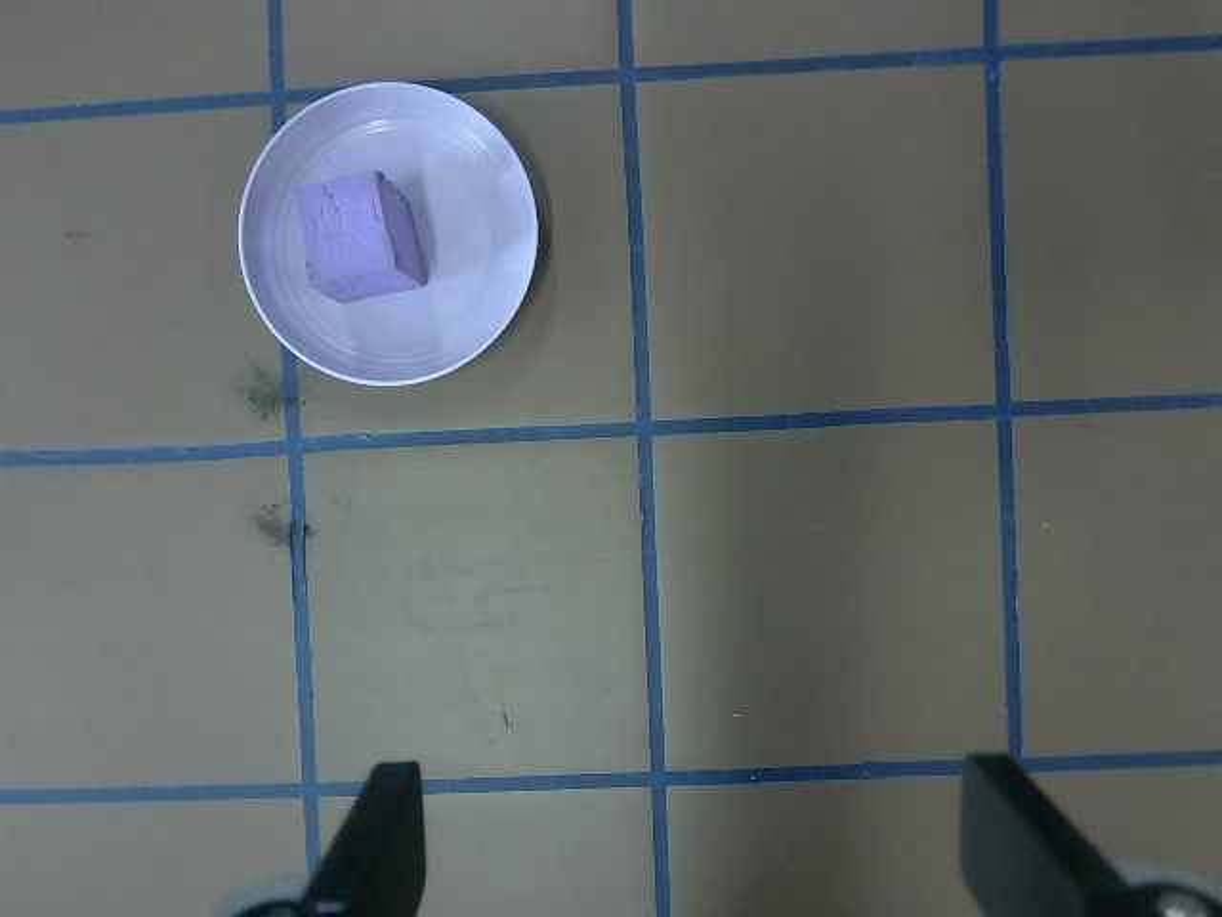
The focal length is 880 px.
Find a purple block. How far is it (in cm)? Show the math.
Location: (354, 218)
Edge pixels: (346, 176), (370, 294)
Size in the image = sqrt((370 - 346)^2 + (294 - 176)^2) = 120 px
Actual size ≈ 7.3 cm
Distance = focal length * actual size / size in the image = 880 * 7.3 / 120 = 53.5 cm
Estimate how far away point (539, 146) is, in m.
0.601
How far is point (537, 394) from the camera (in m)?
0.602
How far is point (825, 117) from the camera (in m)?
0.594
